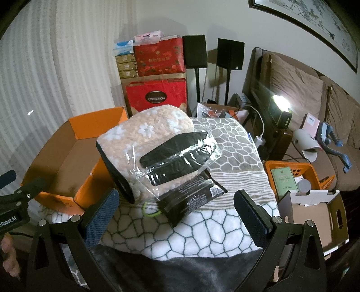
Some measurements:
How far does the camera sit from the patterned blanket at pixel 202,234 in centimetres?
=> 19.7 cm
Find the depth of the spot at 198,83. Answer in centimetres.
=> 89.4 cm
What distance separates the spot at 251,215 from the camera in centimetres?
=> 7.3 cm
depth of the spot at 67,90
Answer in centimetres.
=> 37.4 cm
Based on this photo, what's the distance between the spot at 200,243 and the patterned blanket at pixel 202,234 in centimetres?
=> 1.8 cm
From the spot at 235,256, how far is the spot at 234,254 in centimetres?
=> 0.5 cm
